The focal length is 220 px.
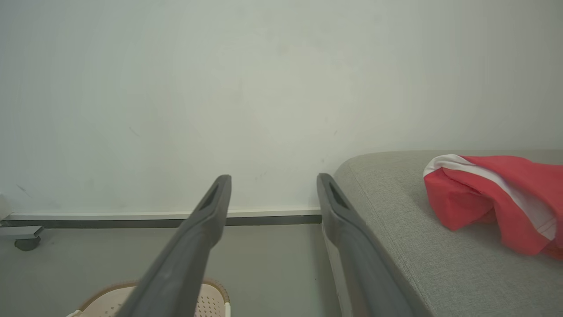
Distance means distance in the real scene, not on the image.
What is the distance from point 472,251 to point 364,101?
0.436 meters

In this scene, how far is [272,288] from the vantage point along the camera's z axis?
0.571 metres

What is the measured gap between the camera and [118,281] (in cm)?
58.3

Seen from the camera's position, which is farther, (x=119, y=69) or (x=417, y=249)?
(x=119, y=69)

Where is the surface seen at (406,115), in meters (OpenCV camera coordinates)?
(0.346, -0.169, 0.596)

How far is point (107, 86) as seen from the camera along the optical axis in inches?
21.49

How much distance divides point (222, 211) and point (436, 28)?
674 mm

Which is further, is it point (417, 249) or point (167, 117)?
point (167, 117)

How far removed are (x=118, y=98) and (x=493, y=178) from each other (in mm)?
779

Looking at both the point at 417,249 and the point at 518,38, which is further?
the point at 518,38

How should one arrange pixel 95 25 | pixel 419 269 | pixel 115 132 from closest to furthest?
pixel 419 269, pixel 95 25, pixel 115 132

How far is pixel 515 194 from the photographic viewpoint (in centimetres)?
22.7

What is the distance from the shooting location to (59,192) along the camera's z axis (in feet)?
2.247

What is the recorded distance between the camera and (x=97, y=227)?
2.455 feet

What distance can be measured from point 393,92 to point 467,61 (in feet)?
0.650

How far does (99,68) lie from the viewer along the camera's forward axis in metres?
0.525

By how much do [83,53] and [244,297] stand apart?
2.412 ft

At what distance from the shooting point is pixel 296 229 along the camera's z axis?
74.6 centimetres

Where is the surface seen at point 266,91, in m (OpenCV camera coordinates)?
(-0.041, -0.220, 0.562)

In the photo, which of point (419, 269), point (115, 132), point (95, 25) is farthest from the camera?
point (115, 132)

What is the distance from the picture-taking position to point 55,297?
541mm

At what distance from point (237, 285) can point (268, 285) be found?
0.083m

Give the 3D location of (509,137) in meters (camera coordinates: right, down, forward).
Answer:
(0.692, -0.117, 0.628)
